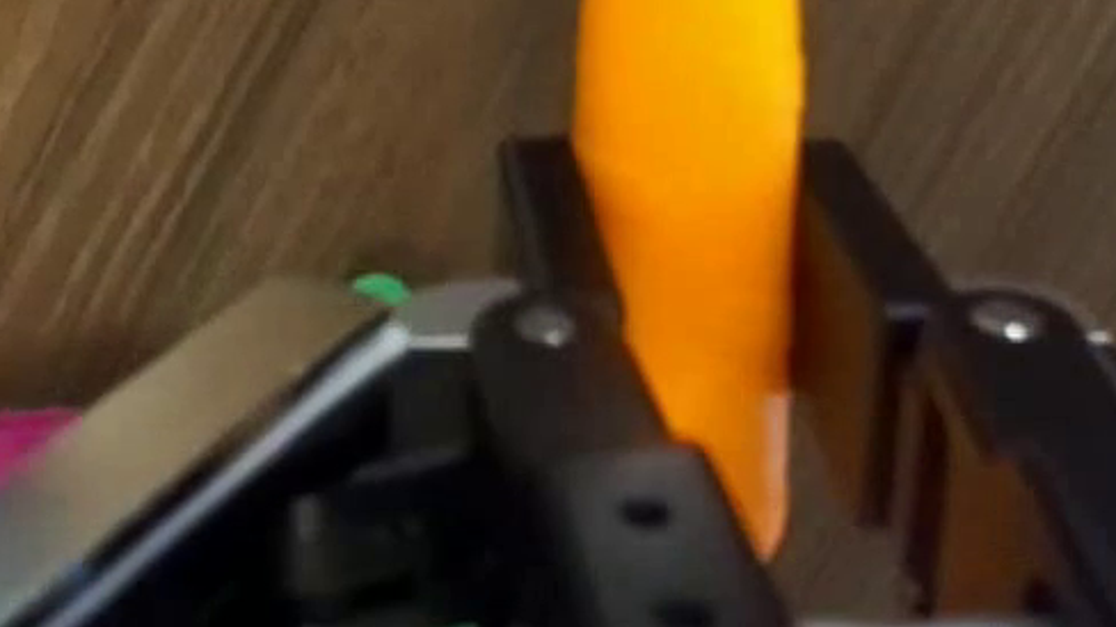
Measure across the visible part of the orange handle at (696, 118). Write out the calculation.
True span ≈ 2.2 cm
Edge pixels: (572, 114), (803, 123)
Apparent span = sqrt((803 - 572)^2 + (123 - 114)^2) = 231 px
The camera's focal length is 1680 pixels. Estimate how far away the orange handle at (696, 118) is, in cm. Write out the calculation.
Distance from the camera = focal length * true span / apparent span = 1680 * 2.2 / 231 = 16.0 cm
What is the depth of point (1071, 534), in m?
0.096
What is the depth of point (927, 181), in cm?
25.2
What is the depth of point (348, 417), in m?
0.122
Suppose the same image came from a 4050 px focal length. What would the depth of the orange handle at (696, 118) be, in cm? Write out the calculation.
Distance from the camera = focal length * true span / apparent span = 4050 * 2.2 / 231 = 38.6 cm
